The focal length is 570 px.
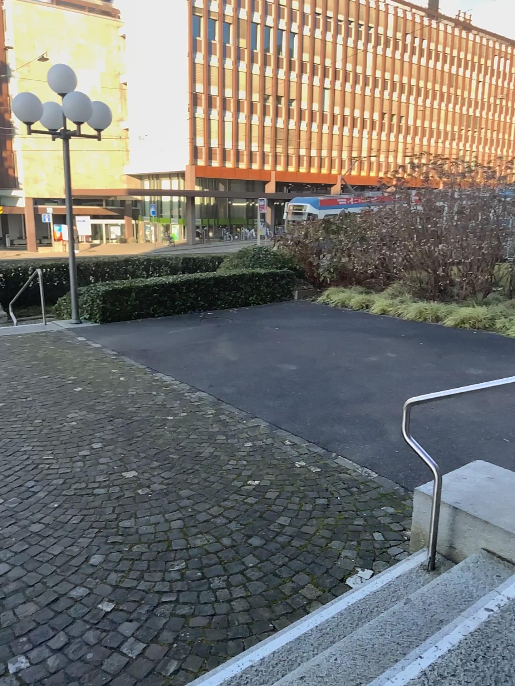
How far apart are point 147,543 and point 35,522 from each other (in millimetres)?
767

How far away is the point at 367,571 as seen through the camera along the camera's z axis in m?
3.09

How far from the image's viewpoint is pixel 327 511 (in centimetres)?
379

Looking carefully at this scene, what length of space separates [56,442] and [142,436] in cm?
70

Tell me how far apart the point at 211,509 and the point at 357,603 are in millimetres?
1344

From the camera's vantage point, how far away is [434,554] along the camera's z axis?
121 inches

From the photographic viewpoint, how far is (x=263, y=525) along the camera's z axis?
11.9 feet

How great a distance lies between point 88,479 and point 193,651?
1879mm

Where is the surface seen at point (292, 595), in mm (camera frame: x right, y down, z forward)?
(187, 1352, 2971)

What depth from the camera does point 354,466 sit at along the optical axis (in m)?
4.47

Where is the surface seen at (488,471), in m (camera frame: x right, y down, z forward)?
(1.36, 0.80, 3.36)

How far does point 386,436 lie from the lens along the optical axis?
4945 millimetres

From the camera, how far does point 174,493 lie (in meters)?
4.02

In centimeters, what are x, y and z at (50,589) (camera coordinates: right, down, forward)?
(-108, 133, 299)

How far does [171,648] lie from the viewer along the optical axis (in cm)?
260

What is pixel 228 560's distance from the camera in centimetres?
327
